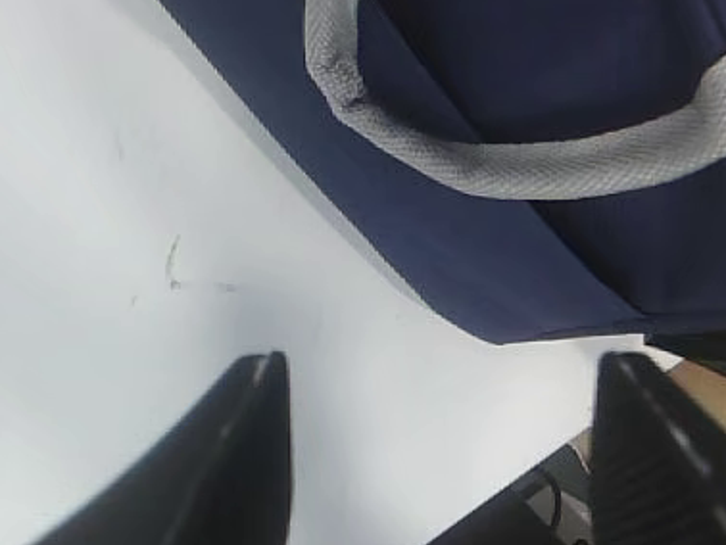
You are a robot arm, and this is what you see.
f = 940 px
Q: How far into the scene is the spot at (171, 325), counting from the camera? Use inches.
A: 15.0
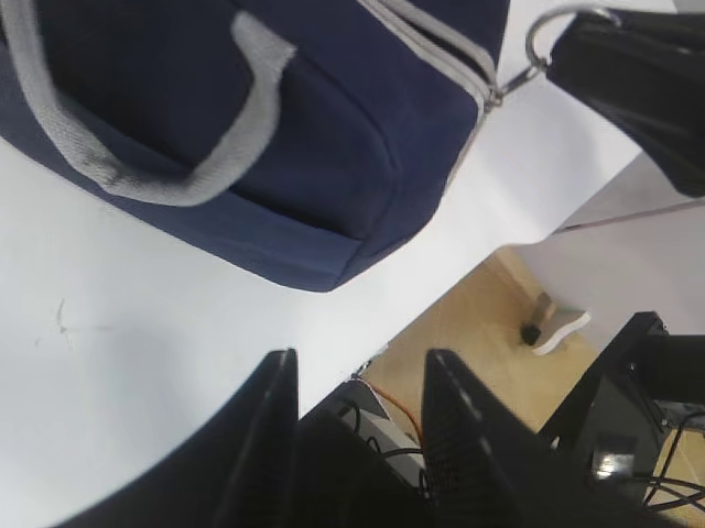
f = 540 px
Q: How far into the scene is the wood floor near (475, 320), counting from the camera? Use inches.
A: 55.6
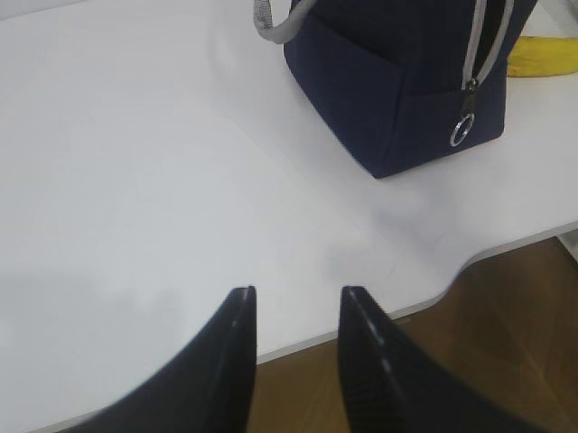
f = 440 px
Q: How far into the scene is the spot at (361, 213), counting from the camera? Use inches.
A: 15.8
